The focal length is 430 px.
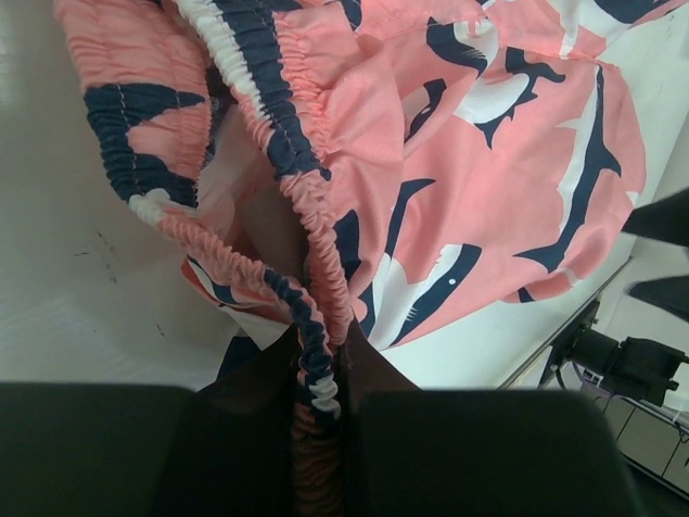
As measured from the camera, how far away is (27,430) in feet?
0.105

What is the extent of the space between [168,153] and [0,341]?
0.263 feet

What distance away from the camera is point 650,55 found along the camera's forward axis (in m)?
0.464

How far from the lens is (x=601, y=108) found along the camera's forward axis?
28.0cm

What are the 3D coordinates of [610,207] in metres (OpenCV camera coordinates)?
(0.179, -0.034, 0.285)

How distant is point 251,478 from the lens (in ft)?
0.187

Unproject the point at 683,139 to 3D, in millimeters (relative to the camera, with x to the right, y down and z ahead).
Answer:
(594, -209, 742)

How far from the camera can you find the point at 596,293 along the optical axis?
29.04 inches

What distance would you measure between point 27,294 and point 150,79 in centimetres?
7.6

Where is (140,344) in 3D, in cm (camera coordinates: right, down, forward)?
(-7.8, 3.3, 16.1)

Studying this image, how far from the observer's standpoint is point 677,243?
0.416 m

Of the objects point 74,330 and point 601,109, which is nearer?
point 74,330

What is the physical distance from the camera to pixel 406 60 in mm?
181

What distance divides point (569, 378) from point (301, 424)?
0.827 meters

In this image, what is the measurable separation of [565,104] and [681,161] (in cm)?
68.6

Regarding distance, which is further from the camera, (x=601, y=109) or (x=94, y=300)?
(x=601, y=109)

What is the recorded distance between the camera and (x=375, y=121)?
149mm

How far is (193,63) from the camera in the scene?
114mm

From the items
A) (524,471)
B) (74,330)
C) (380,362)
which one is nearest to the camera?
(524,471)

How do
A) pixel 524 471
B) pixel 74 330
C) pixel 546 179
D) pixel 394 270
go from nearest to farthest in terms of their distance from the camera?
pixel 524 471 < pixel 74 330 < pixel 394 270 < pixel 546 179

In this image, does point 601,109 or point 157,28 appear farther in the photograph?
point 601,109

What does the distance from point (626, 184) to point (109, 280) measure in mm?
320

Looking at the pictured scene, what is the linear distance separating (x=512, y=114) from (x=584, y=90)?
0.241 feet
